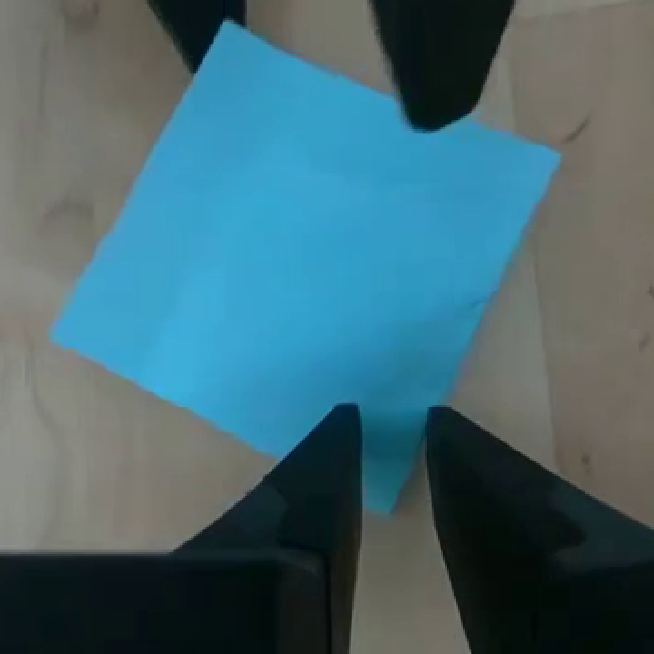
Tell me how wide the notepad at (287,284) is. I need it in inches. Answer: Approximately 2.9 in
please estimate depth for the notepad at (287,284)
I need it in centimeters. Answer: Approximately 10.9 cm
